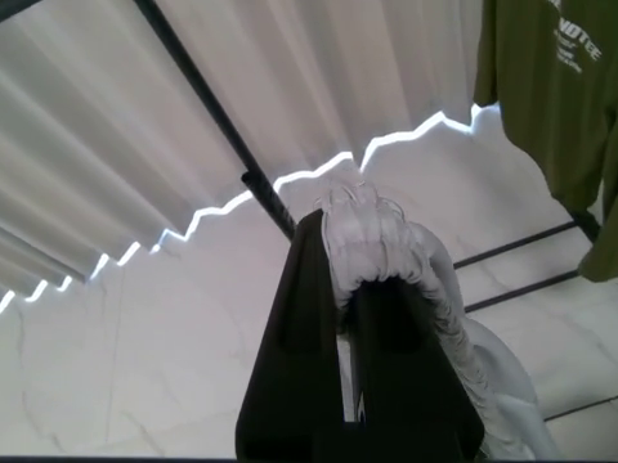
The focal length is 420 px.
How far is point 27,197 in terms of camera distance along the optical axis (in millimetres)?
1471

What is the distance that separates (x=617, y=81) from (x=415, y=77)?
91.2 centimetres

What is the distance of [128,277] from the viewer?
1784mm

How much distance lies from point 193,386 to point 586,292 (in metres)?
1.222

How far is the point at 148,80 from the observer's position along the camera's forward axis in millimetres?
1251

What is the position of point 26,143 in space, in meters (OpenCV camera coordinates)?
(-0.901, -0.282, 1.298)

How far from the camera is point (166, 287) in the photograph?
5.512 ft

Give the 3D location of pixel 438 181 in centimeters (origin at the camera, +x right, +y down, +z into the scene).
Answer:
(45.9, -17.6, 150.0)

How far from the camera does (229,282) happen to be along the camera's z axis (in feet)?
5.203

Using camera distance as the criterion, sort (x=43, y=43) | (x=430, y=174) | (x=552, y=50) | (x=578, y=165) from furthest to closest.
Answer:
(x=430, y=174), (x=43, y=43), (x=578, y=165), (x=552, y=50)

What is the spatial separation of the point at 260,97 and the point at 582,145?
0.977 metres

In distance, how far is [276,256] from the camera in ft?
5.148

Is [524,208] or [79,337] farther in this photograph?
[79,337]

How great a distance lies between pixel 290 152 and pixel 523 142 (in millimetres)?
939

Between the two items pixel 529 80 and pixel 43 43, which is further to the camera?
pixel 43 43

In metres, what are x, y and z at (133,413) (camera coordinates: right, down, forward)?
(-0.607, 0.631, 1.418)

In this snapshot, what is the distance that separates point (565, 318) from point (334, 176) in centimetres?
91.5

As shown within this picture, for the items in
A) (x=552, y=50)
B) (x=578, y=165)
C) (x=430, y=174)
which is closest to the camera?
(x=552, y=50)

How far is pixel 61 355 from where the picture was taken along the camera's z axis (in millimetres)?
1678

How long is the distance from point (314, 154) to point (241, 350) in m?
0.797

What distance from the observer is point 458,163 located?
1512 millimetres

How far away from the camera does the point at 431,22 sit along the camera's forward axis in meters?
1.301

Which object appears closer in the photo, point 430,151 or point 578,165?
point 578,165
